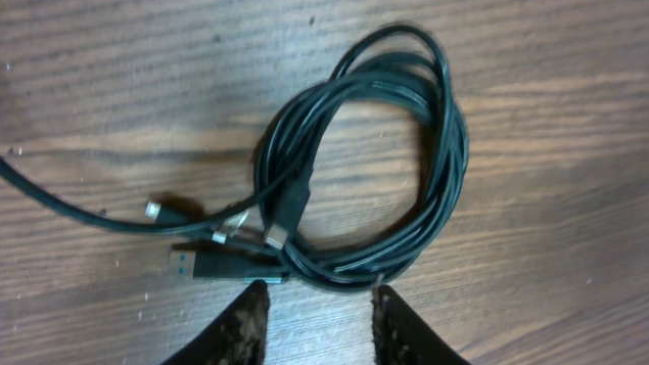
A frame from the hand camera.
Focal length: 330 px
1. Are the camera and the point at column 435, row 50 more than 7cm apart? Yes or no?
Yes
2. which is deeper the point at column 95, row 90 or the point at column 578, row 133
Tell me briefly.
The point at column 578, row 133 sits farther back.
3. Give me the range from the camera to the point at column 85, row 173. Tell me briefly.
Roughly 15.4cm.
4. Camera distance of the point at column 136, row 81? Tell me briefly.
15.2cm from the camera.
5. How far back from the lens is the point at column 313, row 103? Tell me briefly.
Roughly 15.6cm from the viewpoint.
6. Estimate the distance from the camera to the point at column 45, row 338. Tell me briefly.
I'd estimate 16.4cm.
